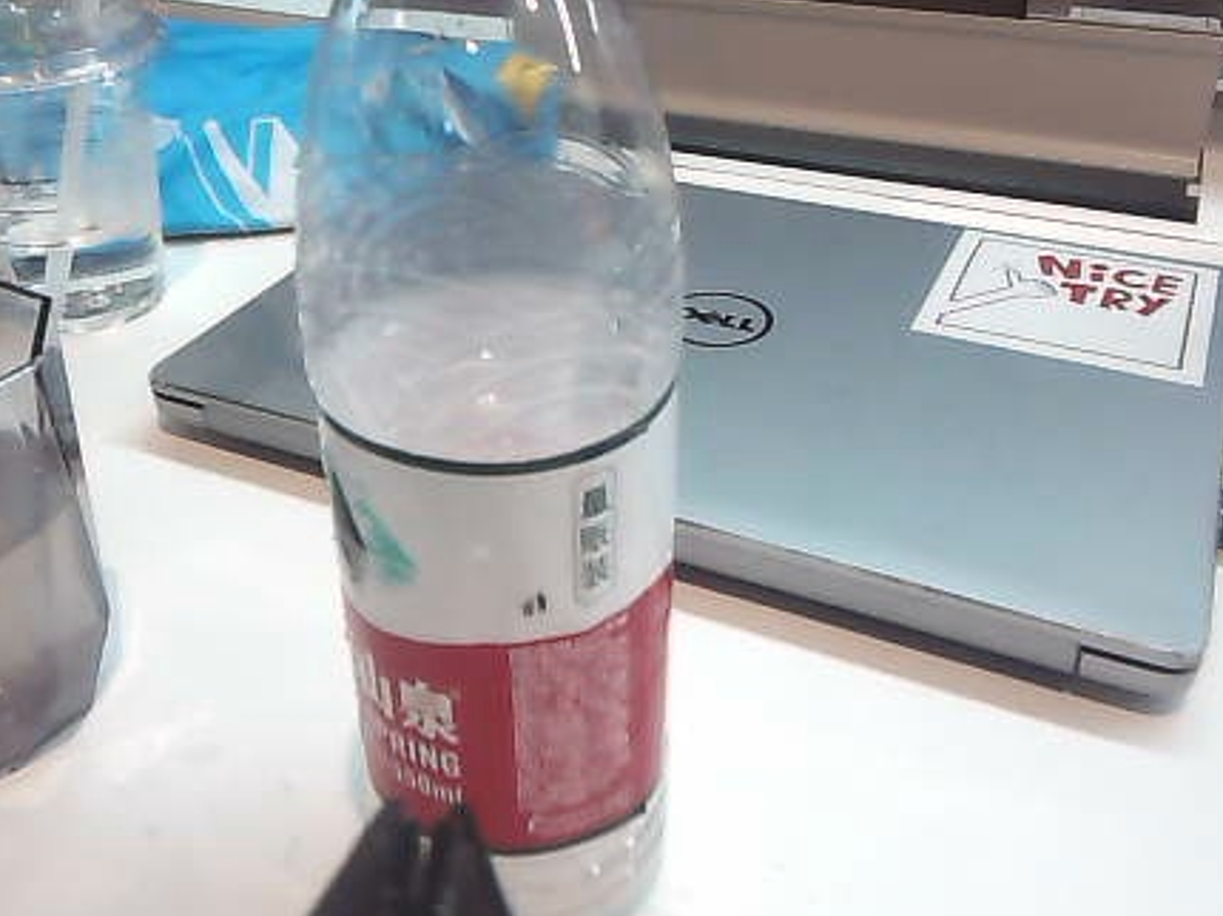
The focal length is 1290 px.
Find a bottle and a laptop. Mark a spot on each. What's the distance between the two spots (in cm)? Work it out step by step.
Bottle: at (487, 274), depth ≈ 18.3 cm
Laptop: at (954, 428), depth ≈ 38.7 cm
Difference across the image ≈ 13.4 cm
Depth difference = 38.7 − 18.3 = 20.4 cm
Straight-line distance = √(difference across the image² + depth difference²) = √(13.4² + 20.4²) = 24.4 cm
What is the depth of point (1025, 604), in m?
0.320
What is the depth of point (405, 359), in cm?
19.2
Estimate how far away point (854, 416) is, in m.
0.394
